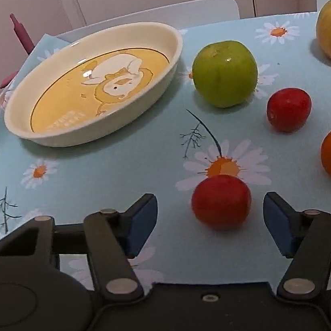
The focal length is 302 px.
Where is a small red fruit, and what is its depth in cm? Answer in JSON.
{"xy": [221, 201], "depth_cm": 15.7}
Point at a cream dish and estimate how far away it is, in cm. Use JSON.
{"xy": [26, 94], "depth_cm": 29.9}
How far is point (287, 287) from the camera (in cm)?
6.0
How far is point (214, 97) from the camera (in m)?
0.23
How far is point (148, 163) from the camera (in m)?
0.22
